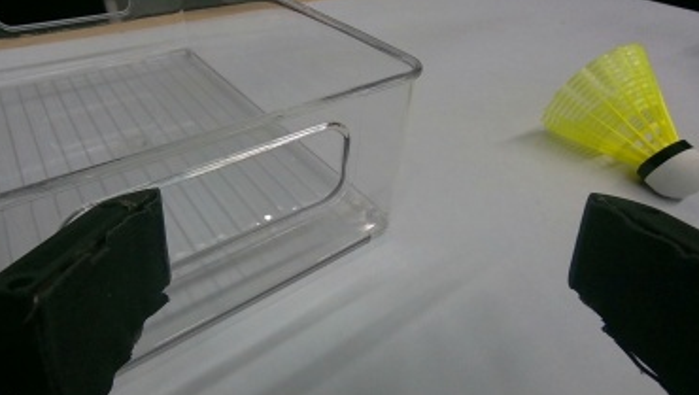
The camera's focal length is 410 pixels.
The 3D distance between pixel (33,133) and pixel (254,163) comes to 5.3 in.
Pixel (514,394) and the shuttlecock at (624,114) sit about 6.6 in from each other.
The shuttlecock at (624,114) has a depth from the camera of 8.9 in.
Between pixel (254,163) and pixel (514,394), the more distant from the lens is pixel (254,163).
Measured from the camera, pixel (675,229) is 2.9 in away.
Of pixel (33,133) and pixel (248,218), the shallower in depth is pixel (248,218).
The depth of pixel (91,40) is 13.1 in.
